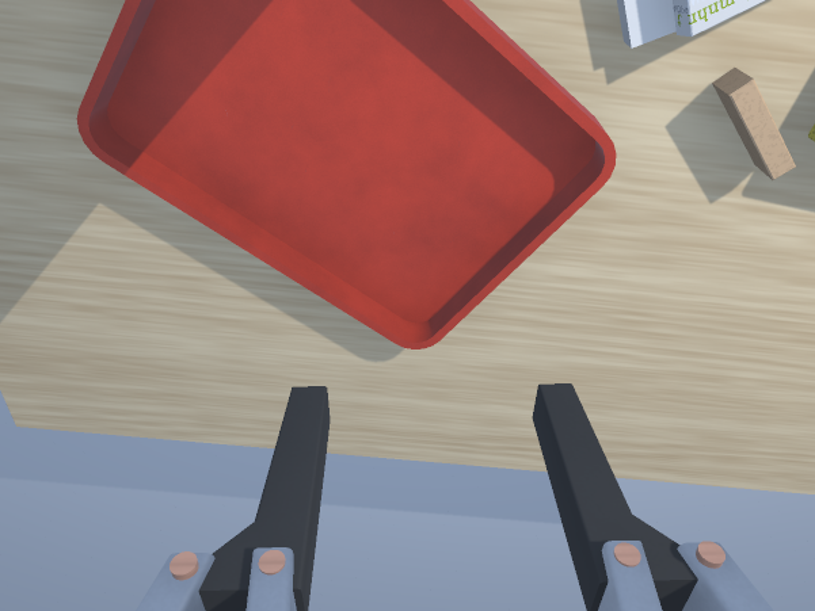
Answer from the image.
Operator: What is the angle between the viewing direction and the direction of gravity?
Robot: 35°.
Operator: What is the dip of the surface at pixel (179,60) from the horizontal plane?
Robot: 0°.
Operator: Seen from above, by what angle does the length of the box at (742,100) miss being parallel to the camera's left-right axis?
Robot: 50°.
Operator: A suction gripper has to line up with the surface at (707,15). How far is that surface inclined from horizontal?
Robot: 17°.
